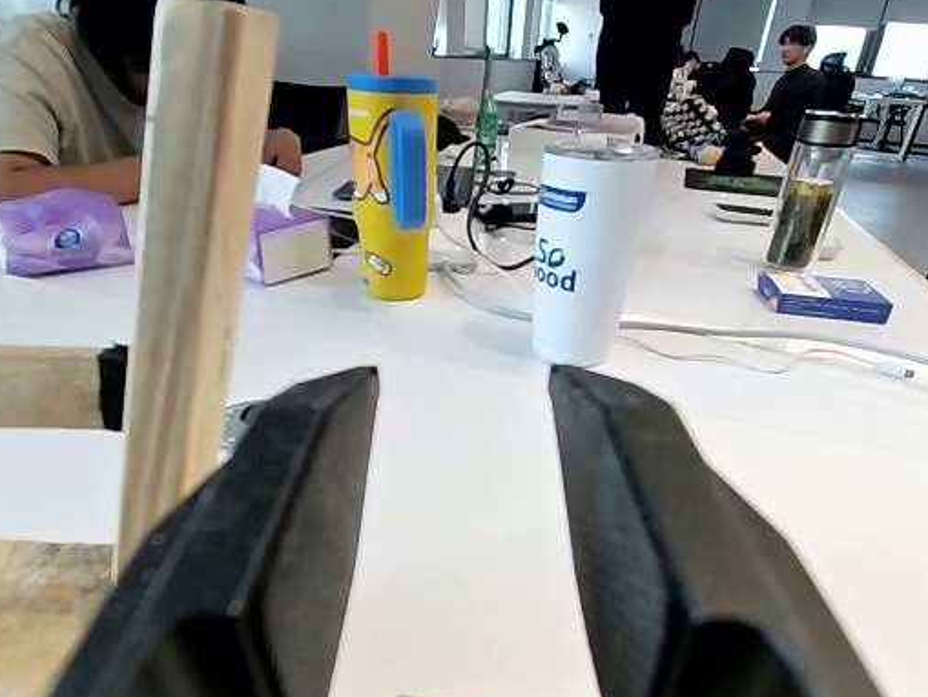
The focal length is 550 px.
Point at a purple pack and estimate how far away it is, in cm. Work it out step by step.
Location: (64, 228)
Edges: (54, 190), (65, 273)
Apparent span = √((65 − 54)² + (273 − 190)²) = 84 px
True span ≈ 9.2 cm
Distance = focal length × true span ÷ apparent span = 550 × 9.2 ÷ 84 = 60.2 cm
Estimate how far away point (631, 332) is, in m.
0.513
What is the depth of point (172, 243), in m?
0.141
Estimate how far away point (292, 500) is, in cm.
6.1
